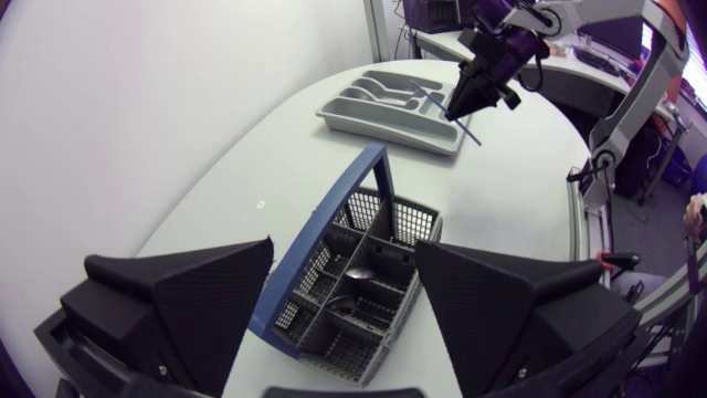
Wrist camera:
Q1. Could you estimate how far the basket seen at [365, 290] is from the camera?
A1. About 291 mm

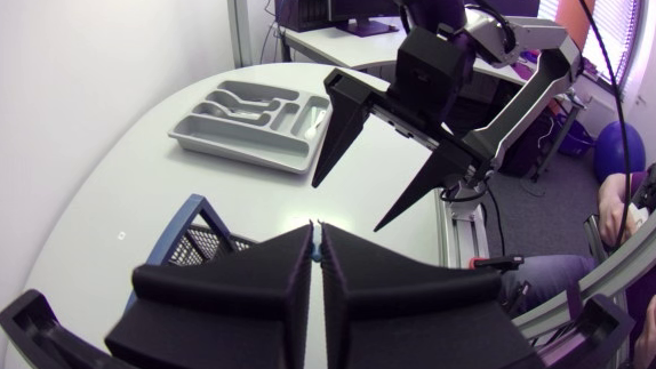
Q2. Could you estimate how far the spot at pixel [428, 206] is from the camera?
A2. About 503 mm

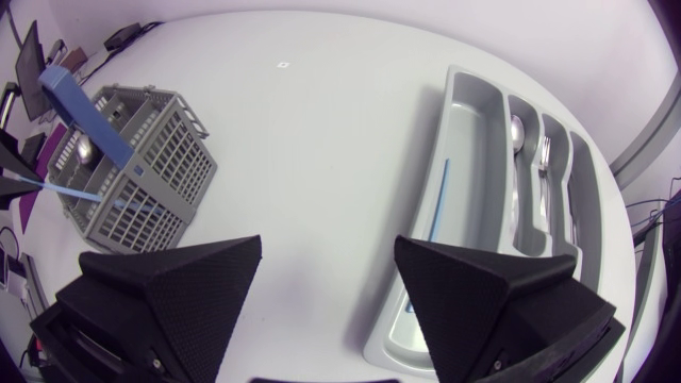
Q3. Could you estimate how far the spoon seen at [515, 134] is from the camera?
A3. About 262 mm

